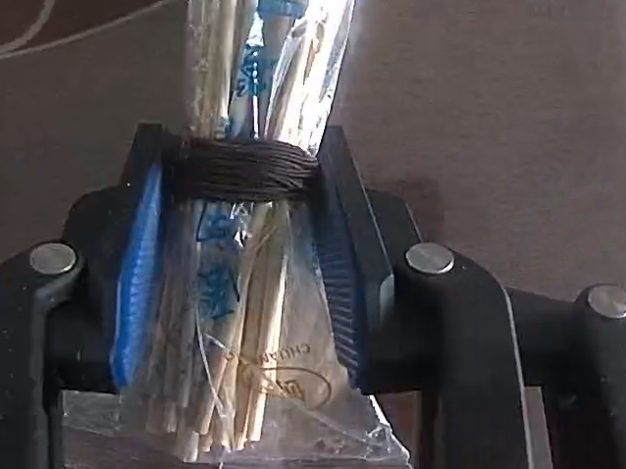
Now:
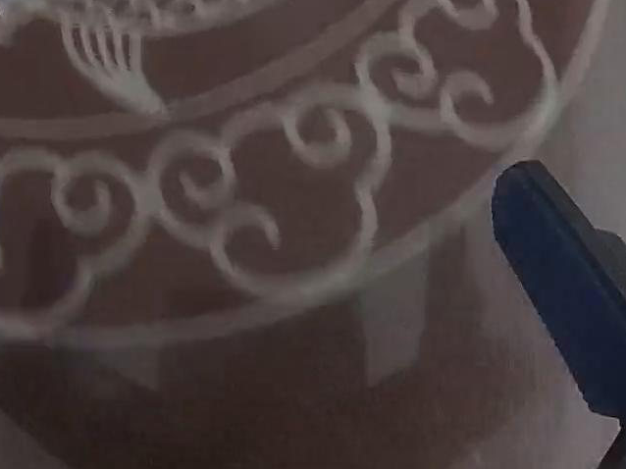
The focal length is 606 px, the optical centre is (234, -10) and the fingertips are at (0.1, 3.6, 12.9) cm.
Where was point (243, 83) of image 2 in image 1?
out of view
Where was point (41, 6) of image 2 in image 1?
out of view
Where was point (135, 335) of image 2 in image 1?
[90, 29]
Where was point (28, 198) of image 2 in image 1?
out of view
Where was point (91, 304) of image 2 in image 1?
[55, 11]
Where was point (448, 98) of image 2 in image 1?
out of view
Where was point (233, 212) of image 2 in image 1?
out of view
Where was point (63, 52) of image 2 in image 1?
out of view
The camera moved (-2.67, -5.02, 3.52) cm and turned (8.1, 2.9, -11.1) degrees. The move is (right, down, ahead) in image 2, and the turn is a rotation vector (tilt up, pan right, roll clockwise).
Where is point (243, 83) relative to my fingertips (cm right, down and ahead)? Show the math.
Same point in image 1: out of view, so can't triangulate
Depth ≈ 14.4 cm
Right of the camera = (x − centre x) × depth / focal length = (243 − 234) × 14.4 / 606 = 0.2 cm
Down from the camera = (y − centre y) × depth / focal length = (83 − (-10)) × 14.4 / 606 = 2.2 cm
From the fingertips = (right, down, depth) − fingertips = (0.2, 2.2, 14.4) − (0.1, 3.6, 12.9) = (0.1, -1.4, 1.5) cm
Would closing now pinch that exact spot? no
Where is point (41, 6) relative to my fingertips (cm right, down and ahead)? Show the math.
Same point in image 1: out of view, so can't triangulate
Depth ≈ 15.8 cm
Right of the camera ≈ -5.2 cm
Down from the camera ≈ 0.4 cm
From the fingertips = (right, down, depth) − fingertips = (-5.2, 0.4, 15.8) − (0.1, 3.6, 12.9) = (-5.3, -3.2, 2.9) cm
Would closing now pinch that exact spot? no
